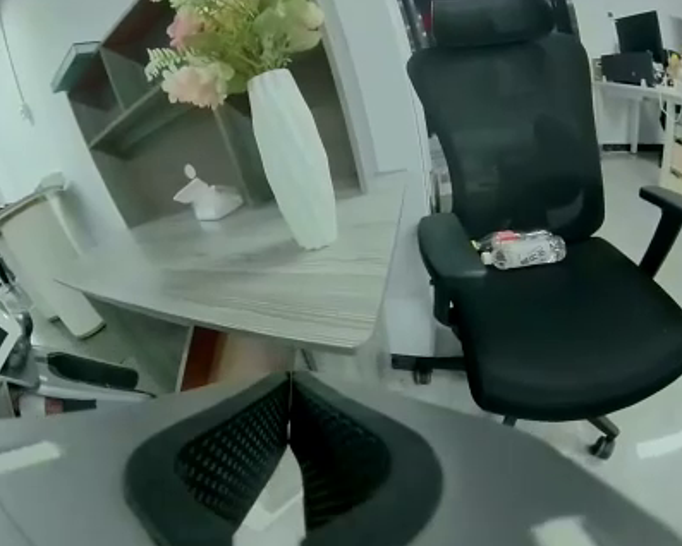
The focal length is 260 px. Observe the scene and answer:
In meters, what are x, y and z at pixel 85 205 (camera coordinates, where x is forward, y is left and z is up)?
(0.964, 1.373, 0.341)

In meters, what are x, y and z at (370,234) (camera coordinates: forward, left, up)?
(0.327, -0.037, 0.048)

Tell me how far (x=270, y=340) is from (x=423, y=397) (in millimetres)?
778

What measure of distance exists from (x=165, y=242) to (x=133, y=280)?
0.16m

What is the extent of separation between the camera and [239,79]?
0.21 metres

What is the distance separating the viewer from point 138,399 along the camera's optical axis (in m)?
0.16

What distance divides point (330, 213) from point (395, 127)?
29.9 cm

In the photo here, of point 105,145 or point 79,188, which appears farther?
point 79,188

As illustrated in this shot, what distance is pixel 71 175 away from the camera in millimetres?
862

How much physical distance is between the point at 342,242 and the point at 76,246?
1833mm

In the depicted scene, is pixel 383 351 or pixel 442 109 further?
pixel 383 351

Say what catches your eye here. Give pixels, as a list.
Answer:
- office chair (555, 277)

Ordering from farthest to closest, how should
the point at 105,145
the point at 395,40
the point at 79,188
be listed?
the point at 79,188
the point at 105,145
the point at 395,40

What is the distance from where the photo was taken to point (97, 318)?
963mm

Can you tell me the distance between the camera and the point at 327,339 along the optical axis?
201mm

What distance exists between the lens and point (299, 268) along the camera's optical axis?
29.3 cm

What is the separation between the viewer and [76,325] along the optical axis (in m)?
0.90

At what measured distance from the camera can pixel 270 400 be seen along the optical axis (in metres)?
0.09
